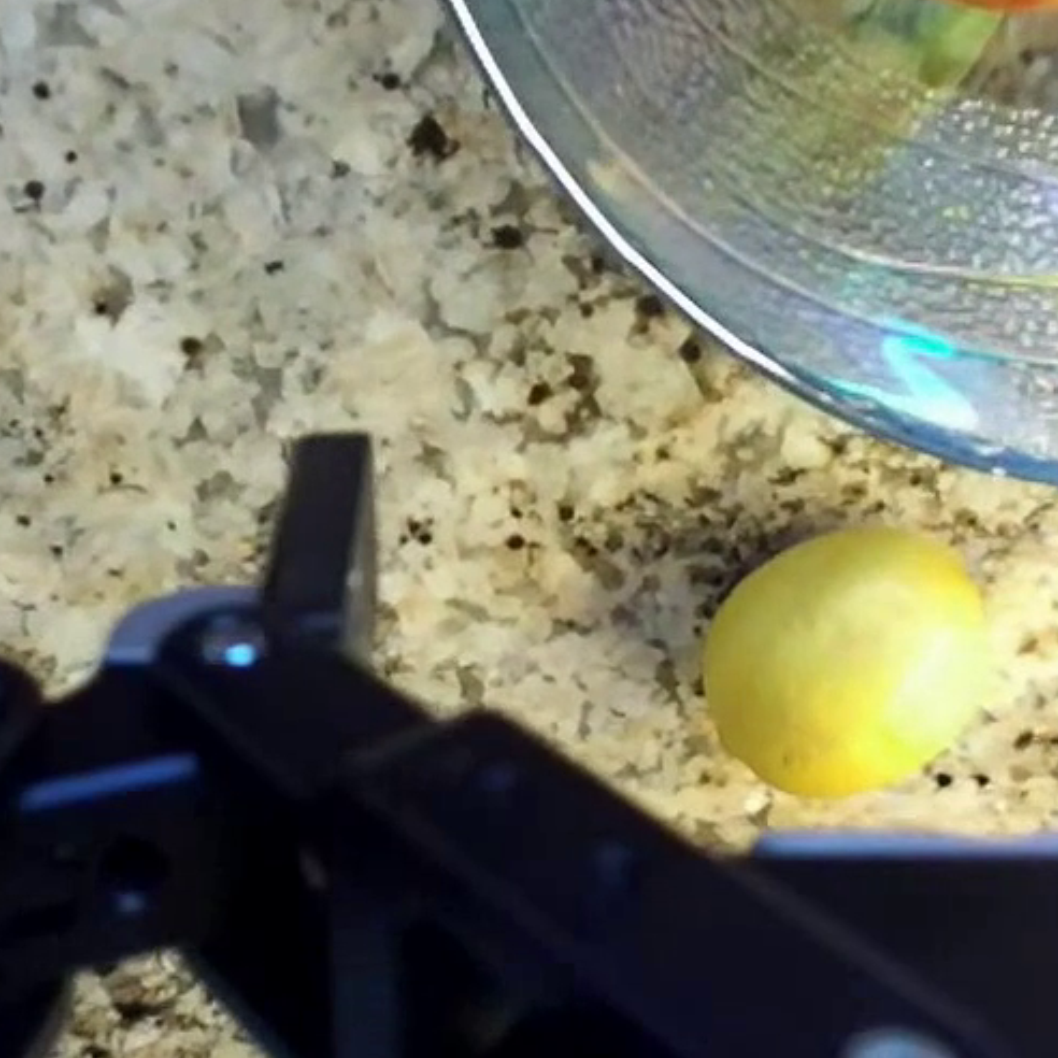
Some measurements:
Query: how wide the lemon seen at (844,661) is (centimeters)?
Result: Close to 6.8 centimeters.
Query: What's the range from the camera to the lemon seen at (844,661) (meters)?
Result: Looks like 0.349 meters.
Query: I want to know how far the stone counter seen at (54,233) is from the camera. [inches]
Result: 13.6 inches or so.
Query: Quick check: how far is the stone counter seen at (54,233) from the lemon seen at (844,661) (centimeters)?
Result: About 19.7 centimeters apart.
